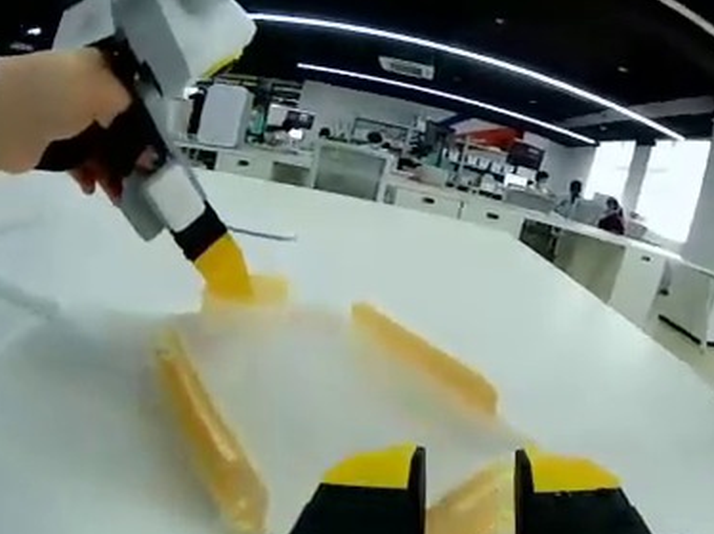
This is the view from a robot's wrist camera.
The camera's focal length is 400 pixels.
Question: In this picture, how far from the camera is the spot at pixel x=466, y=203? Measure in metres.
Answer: It's roughly 2.34 m from the lens.

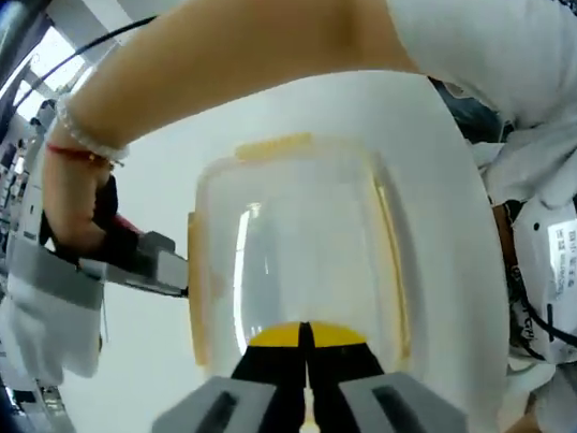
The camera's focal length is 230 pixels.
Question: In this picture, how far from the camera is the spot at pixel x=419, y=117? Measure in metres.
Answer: It's roughly 0.23 m from the lens.

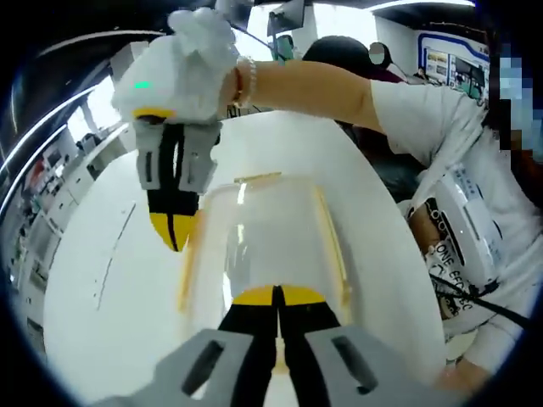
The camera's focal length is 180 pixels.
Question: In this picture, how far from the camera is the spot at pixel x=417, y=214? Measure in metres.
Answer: It's roughly 0.23 m from the lens.

